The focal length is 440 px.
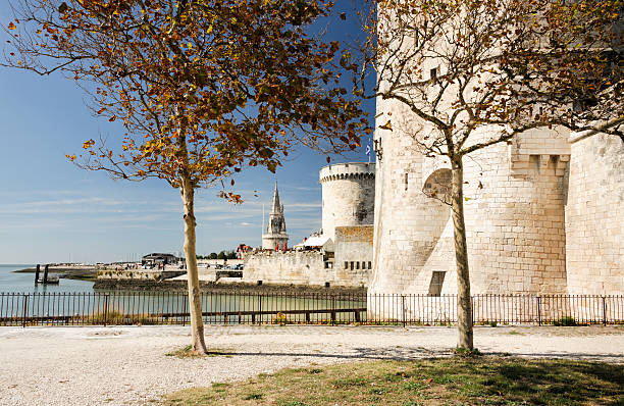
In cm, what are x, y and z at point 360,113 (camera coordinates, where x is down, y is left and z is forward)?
(-131, -71, 648)

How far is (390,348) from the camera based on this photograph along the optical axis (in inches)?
409

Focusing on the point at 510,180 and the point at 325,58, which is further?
the point at 510,180

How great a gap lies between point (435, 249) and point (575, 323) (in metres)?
6.24

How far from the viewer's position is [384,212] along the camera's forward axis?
71.2 feet

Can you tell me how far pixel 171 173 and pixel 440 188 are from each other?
1350 cm

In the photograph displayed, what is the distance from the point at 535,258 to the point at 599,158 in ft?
13.2

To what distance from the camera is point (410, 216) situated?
66.2 ft

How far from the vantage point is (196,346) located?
31.9ft

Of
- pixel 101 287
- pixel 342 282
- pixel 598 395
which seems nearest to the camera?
pixel 598 395

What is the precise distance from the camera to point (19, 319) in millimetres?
15594

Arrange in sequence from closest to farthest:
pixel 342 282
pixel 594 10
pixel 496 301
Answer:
pixel 594 10 < pixel 496 301 < pixel 342 282

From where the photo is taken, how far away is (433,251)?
1942 cm

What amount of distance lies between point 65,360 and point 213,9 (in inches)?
300

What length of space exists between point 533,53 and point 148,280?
192ft

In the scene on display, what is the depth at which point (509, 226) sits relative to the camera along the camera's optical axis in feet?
53.3

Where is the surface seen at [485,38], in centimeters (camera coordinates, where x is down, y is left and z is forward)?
(-348, -368, 930)

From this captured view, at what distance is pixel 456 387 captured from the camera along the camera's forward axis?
20.8 ft

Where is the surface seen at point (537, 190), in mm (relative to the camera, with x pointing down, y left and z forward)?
(-471, -8354, 16266)

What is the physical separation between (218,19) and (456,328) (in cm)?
1181

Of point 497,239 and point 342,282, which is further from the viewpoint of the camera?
point 342,282

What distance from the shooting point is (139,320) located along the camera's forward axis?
15172 millimetres

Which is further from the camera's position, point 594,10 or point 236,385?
point 594,10
